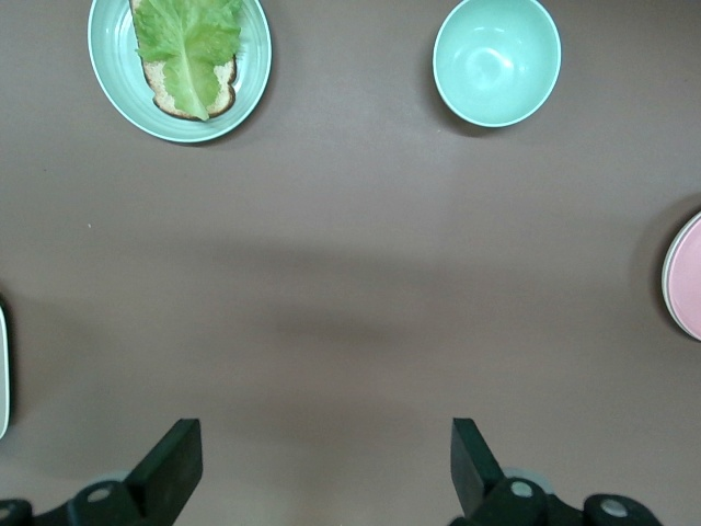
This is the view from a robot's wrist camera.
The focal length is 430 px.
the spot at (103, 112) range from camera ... 0.494m
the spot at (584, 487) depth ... 0.605m
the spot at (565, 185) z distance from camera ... 0.515m
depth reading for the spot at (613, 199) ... 0.519m
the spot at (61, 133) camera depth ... 0.498m
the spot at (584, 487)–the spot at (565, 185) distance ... 0.432m
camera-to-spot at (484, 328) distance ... 0.553m
